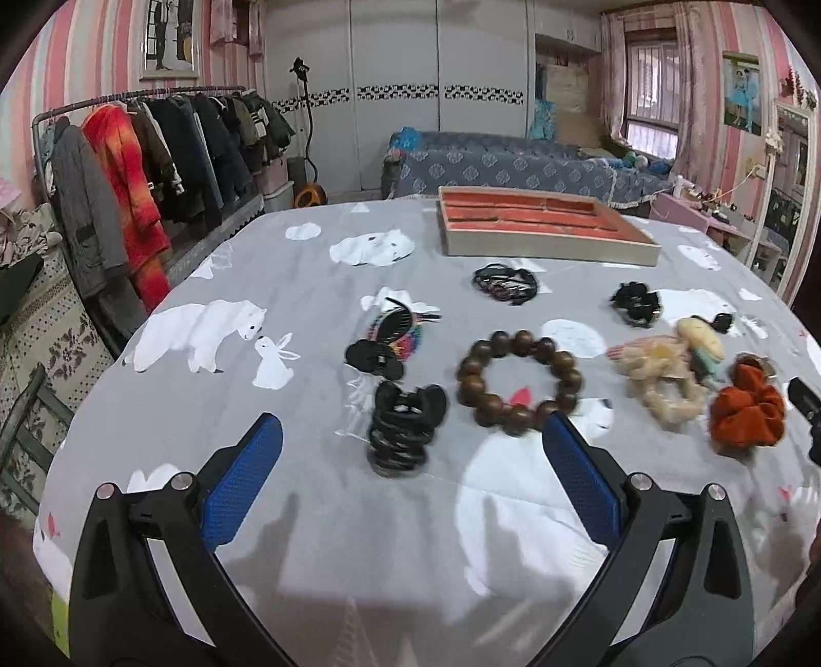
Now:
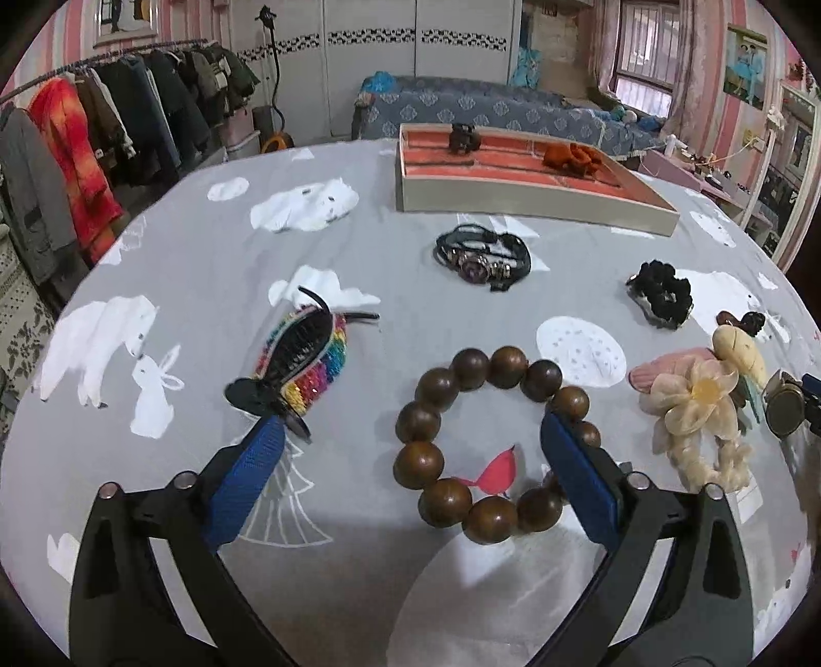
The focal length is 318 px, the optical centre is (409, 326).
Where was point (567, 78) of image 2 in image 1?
[581, 128]
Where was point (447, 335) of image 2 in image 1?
[484, 328]
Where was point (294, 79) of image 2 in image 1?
[325, 132]
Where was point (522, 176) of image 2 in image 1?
[534, 228]
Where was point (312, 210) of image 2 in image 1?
[380, 251]
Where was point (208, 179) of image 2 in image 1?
[277, 222]
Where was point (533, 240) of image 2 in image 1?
[542, 274]
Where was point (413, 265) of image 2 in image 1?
[459, 289]
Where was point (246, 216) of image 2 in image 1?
[325, 253]
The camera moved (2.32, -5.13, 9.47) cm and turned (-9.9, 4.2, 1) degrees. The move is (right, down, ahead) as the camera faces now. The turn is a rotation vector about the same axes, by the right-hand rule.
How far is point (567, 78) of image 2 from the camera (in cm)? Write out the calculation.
Same point in image 1: (581, 128)
Lens distortion: too large to triangulate
Depth by eye ≈ 240.3 cm
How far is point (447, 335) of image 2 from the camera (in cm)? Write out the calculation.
Same point in image 1: (484, 328)
Lens distortion: small
Without the rotation = (484, 328) rotated by (9.9, -4.2, -1) degrees = (460, 272)
Disparity in y = 272 - 335 = -63 px
Pixels from centre = 272 - 326 = -54 px
Depth = (focal length × move down - pixels from centre × move ahead) / disparity = (318 × (-5.13) - (-54) × 9.47) / (-63) = (-1631.34 - (-511.38)) / (-63) = -1119.96 / (-63) = 17.8 cm
